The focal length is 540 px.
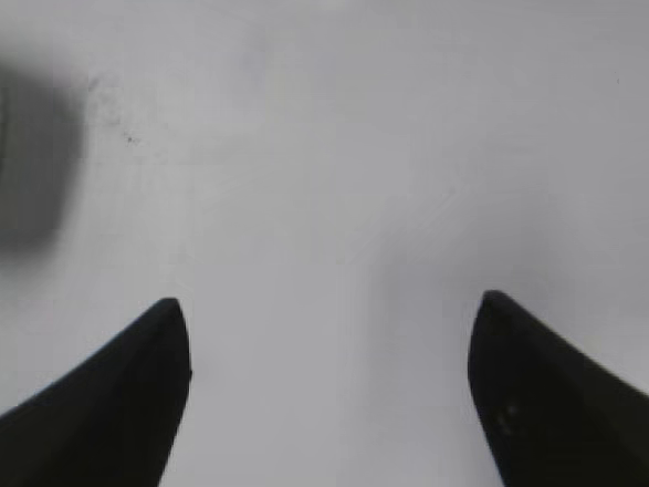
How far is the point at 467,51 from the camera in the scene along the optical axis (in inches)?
14.52

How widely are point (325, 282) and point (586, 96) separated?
0.723 feet

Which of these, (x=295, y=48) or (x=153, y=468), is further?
(x=295, y=48)

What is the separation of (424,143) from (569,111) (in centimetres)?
10.2

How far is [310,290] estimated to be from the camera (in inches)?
14.81

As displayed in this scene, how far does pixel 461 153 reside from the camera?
372 mm

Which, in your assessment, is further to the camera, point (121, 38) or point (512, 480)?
point (121, 38)

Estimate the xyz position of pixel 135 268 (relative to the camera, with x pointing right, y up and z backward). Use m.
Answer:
(-0.129, -0.017, -0.376)

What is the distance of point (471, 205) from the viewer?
1.225ft

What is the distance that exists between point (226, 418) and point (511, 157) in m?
0.27

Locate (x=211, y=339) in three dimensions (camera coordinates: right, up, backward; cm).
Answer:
(-7.7, -6.5, -37.7)

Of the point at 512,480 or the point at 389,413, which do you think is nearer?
the point at 512,480

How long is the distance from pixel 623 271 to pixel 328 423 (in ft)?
0.75

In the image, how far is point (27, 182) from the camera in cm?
37.9

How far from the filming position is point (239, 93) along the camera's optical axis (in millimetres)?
371

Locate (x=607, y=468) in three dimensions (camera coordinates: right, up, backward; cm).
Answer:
(3.5, -2.8, -6.9)

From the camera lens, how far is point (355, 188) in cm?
37.4

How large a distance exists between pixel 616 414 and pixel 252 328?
0.32 m

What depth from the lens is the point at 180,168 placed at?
0.37m

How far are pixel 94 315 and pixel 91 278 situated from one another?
26 millimetres

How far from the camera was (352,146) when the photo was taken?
0.37m
